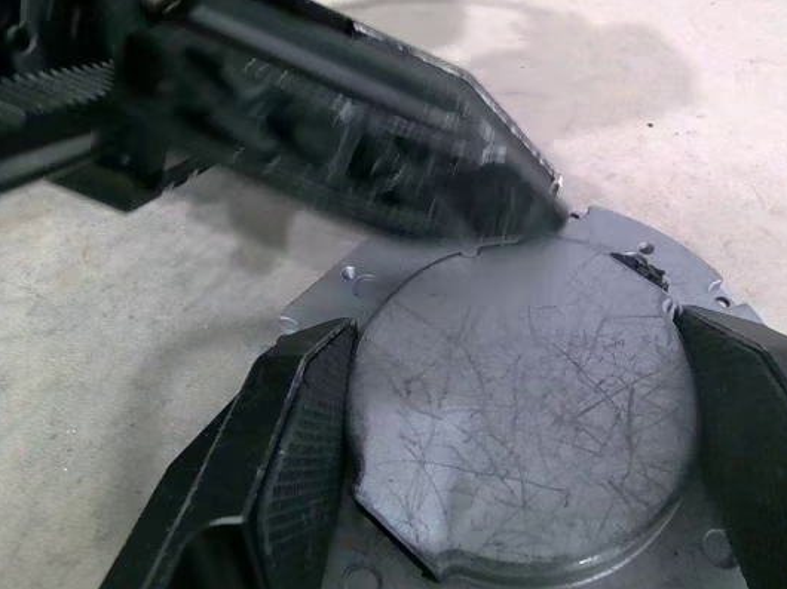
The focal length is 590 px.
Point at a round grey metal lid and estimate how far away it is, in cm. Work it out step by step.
Location: (521, 393)
Opposite edges: (350, 423), (694, 400)
Span in the image = sqrt((694 - 350)^2 + (423 - 400)^2) = 345 px
Actual span: about 5.4 cm
Distance = focal length * actual span / span in the image = 590 * 5.4 / 345 = 9.2 cm
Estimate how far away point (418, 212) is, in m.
0.11
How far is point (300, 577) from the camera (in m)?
0.07
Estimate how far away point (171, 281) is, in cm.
14.1
